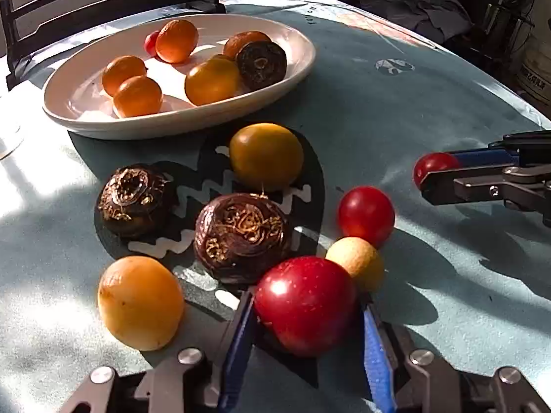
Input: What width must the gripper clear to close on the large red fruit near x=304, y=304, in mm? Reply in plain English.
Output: Edge to edge, the large red fruit near x=304, y=304 spans 36 millimetres.
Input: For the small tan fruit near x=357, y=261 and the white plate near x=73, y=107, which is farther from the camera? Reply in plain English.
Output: Looking at the small tan fruit near x=357, y=261 and the white plate near x=73, y=107, the one further back is the white plate.
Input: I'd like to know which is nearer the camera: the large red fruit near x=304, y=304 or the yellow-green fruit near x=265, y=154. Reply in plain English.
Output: Comparing the large red fruit near x=304, y=304 with the yellow-green fruit near x=265, y=154, the nearer to the camera is the large red fruit.
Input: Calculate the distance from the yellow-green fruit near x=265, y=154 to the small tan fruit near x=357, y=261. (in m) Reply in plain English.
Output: The small tan fruit near x=357, y=261 lies at a distance from the yellow-green fruit near x=265, y=154 of about 0.073 metres.
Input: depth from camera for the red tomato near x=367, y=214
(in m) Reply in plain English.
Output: Seen from the camera, the red tomato near x=367, y=214 lies at a depth of 0.147 metres.
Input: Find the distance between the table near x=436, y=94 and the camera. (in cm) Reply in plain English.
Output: The table near x=436, y=94 is at a depth of 27.8 centimetres.
